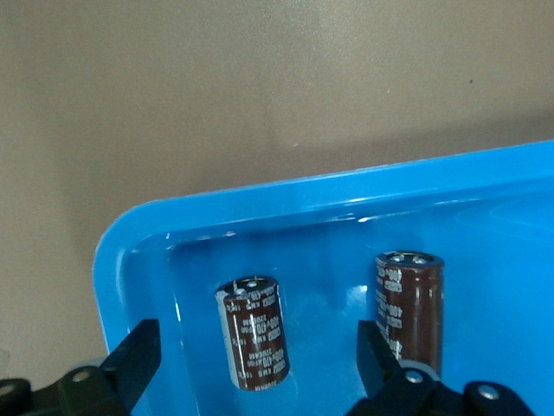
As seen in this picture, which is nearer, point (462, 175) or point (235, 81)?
point (462, 175)

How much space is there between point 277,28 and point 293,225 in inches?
3.81

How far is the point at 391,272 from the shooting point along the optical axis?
14.7 centimetres

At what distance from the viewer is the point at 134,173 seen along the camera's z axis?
0.572 ft

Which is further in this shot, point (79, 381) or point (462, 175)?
point (462, 175)

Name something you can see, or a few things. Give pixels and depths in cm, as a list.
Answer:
- brown electrolytic capacitor (255, 334): 14.9 cm

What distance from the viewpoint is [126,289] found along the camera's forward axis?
152mm

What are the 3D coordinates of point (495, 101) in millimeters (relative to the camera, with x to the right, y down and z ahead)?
(104, -53, 161)

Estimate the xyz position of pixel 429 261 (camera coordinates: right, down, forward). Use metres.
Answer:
(0.068, 0.022, 0.151)

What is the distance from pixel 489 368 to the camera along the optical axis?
176 millimetres

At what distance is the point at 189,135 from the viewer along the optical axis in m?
0.170

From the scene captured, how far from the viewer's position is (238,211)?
0.464 ft

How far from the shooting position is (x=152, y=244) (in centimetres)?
15.4

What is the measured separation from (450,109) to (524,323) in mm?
116

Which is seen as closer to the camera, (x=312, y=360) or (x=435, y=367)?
(x=435, y=367)

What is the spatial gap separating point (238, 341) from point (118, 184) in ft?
0.333

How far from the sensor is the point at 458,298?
0.564ft

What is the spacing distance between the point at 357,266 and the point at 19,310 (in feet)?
0.621
